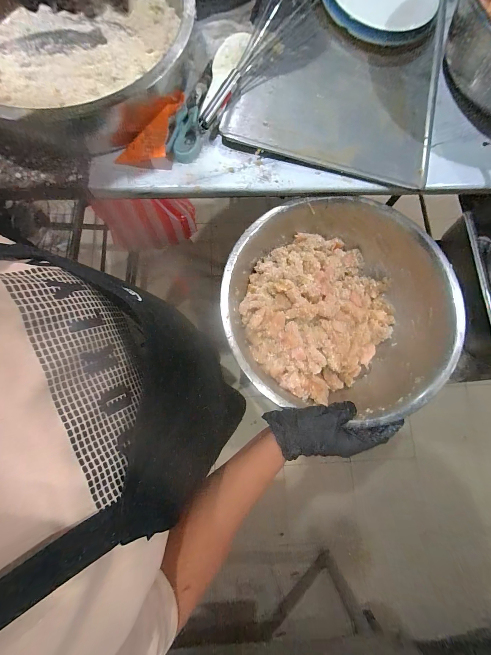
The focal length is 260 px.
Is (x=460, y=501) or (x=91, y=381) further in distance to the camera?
(x=460, y=501)

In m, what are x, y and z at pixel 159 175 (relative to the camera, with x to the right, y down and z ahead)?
(-0.130, -0.232, 0.396)

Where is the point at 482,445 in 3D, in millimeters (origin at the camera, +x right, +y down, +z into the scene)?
(1157, 577, 1268)

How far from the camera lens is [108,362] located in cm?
18.7

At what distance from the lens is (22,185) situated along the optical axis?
38.8cm

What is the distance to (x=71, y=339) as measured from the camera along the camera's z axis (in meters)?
0.171

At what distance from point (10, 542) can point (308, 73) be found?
662mm

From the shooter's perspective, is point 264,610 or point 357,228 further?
point 264,610

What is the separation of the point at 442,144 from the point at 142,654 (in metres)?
0.725

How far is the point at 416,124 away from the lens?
0.430 metres

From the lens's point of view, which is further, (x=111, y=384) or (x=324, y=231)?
(x=324, y=231)

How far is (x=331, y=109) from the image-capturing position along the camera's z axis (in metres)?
0.431

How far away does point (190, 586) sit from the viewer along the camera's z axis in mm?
253

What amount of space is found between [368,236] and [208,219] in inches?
42.44

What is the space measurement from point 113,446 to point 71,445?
2.5cm

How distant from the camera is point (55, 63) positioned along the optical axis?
43.4 centimetres

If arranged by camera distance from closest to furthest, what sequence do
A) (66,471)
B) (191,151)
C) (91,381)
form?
1. (66,471)
2. (91,381)
3. (191,151)

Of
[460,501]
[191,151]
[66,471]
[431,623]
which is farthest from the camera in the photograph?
[460,501]

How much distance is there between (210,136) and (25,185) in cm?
28.8

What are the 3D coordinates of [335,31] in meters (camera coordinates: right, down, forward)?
(0.159, -0.525, 0.461)

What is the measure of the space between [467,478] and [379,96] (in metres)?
1.577

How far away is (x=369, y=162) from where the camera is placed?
1.368ft

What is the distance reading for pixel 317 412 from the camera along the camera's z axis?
32.7 centimetres
